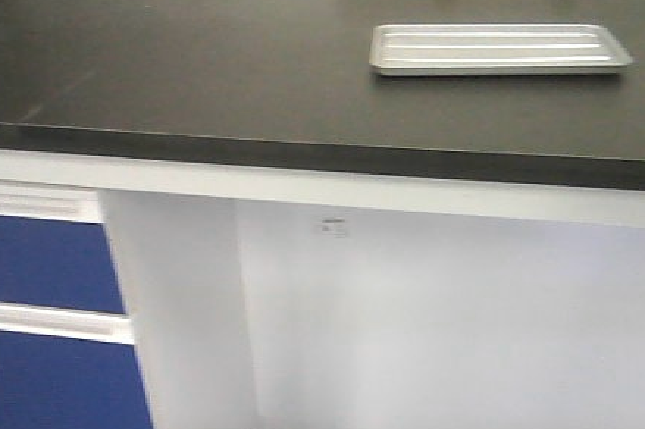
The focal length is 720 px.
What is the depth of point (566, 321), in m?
1.068
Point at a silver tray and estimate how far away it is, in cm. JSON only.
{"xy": [407, 50], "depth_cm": 72.4}
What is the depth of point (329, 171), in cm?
59.4
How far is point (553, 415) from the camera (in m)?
1.179
